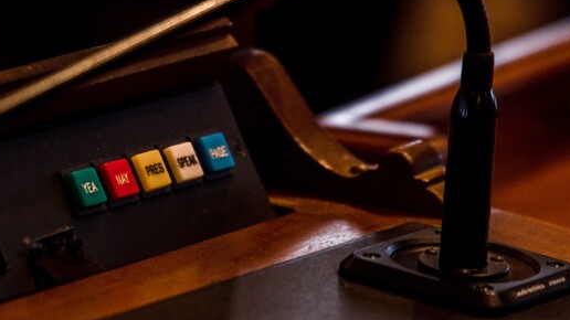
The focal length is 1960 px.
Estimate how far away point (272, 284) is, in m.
0.919
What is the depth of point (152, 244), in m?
0.965
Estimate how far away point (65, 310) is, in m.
0.892
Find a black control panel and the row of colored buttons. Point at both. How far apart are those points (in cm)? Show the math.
Black control panel: pixel (9, 216), depth ≈ 92.3 cm
Row of colored buttons: pixel (149, 170), depth ≈ 97.2 cm
Difference across the image ≈ 6.9 cm
Depth difference = 97.2 - 92.3 = 4.9 cm
Distance = √(difference across the image² + depth difference²) = √(6.9² + 4.9²) = 8.5 cm
